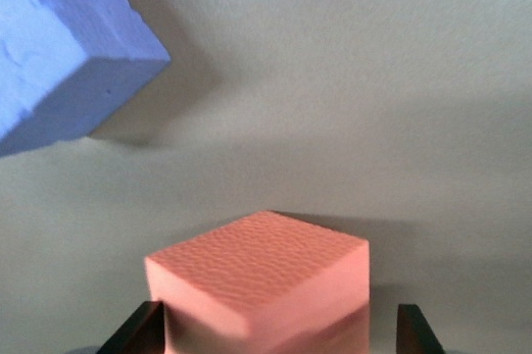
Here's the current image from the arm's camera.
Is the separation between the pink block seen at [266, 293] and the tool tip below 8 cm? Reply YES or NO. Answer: YES
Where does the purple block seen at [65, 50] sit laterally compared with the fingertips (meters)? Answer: Estimate: 0.061 m left.
